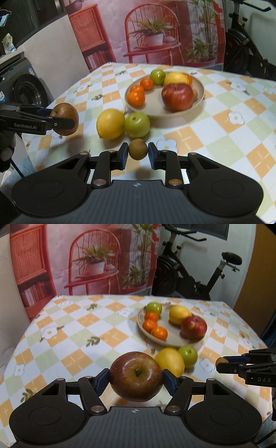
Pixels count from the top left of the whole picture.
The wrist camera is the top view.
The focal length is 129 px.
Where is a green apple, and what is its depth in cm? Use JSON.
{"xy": [137, 124], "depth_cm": 21.9}
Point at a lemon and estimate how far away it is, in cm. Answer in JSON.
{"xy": [110, 123], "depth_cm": 22.4}
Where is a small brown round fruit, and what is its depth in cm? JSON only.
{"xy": [138, 149], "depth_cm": 12.7}
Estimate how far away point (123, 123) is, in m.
0.238
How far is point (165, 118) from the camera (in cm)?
25.2
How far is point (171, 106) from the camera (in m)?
0.234
